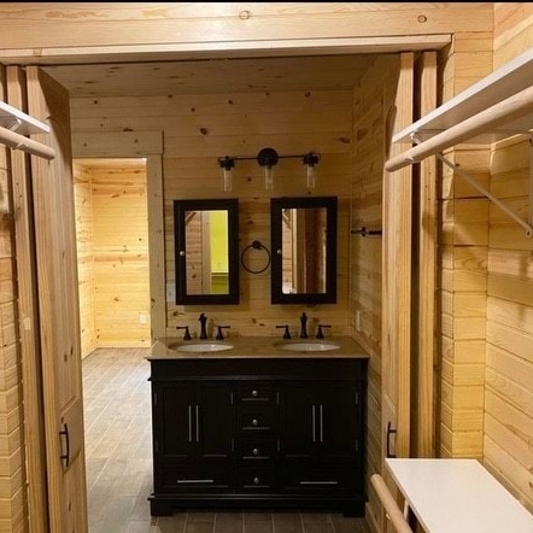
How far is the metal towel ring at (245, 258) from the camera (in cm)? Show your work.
Edge pixels: (255, 240), (255, 274)
Real size ≈ 23.1 cm
Size in the image = 274 - 240 = 34 px
Focal length ≈ 540 px
Distance from the camera = focal length * real size / size in the image = 540 * 23.1 / 34 = 366.9 cm
